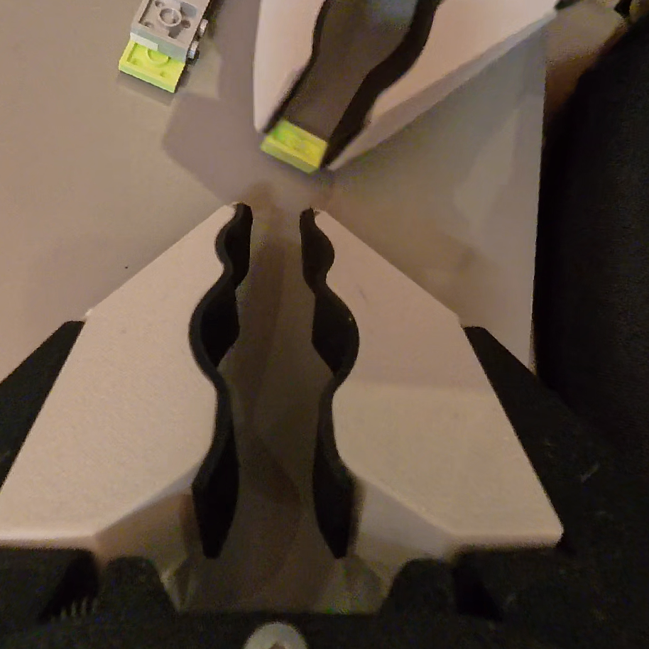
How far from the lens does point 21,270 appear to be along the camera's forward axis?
133mm

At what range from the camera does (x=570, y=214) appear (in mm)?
193

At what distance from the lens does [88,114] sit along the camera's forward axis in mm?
145

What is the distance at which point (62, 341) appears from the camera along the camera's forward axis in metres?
0.089

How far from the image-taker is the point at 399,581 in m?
0.063
